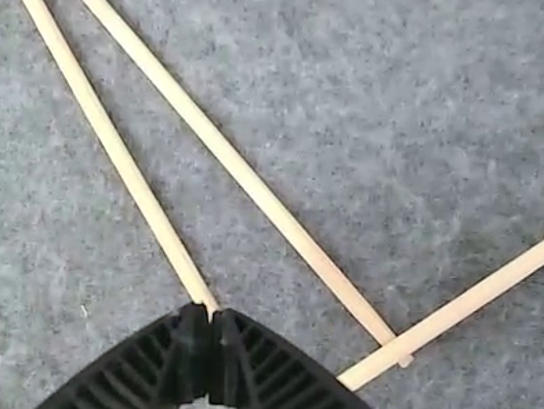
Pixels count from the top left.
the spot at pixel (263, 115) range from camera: 7.3 in.
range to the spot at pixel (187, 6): 7.6 in.
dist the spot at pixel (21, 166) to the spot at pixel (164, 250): 2.1 in.
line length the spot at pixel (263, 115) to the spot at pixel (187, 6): 1.6 in.
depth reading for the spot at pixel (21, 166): 7.5 in.
